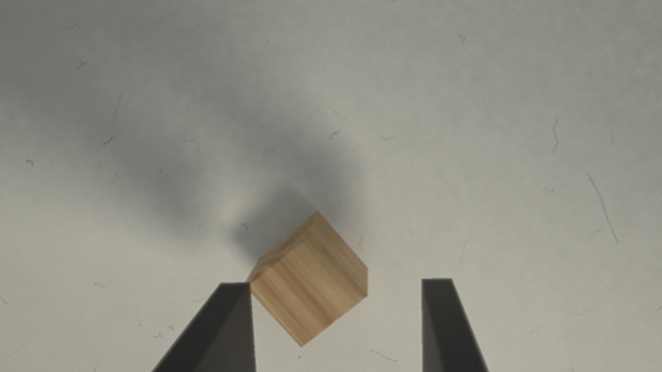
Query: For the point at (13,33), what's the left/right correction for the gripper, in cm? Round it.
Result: Left 10 centimeters.
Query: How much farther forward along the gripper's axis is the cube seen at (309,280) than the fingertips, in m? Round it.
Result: 0.03 meters.
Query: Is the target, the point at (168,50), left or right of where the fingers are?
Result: Left.
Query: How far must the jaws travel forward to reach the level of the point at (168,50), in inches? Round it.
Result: 2 inches.
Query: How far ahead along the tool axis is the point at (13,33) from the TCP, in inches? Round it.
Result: 2 inches.
